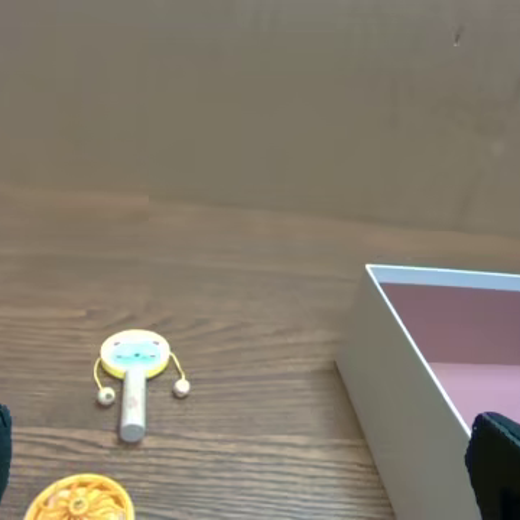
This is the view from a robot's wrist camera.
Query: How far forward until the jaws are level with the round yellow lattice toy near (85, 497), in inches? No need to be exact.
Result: The round yellow lattice toy near (85, 497) is 3 inches ahead.
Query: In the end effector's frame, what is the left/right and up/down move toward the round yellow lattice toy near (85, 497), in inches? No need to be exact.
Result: Adjust 3 inches to the left and 5 inches down.
